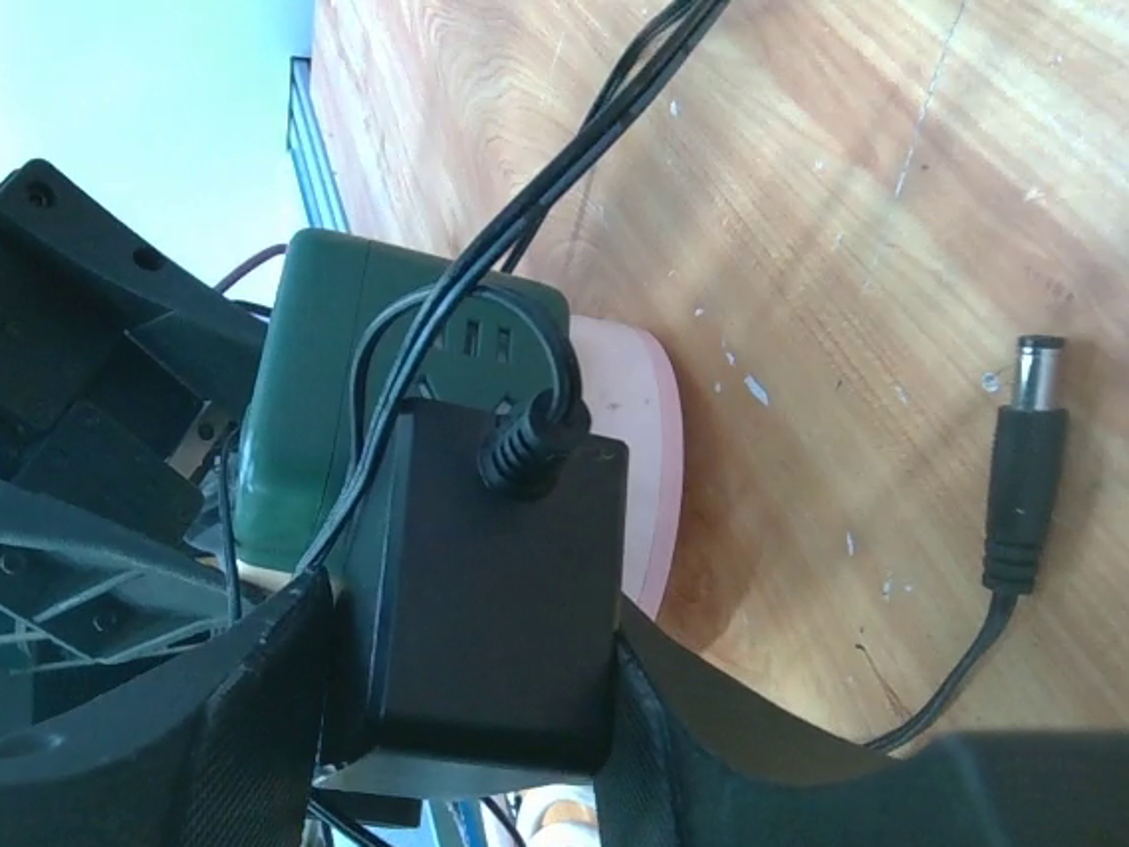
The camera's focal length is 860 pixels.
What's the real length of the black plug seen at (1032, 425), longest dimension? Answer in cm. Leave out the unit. 3.6
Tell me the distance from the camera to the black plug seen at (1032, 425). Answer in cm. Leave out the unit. 11.4
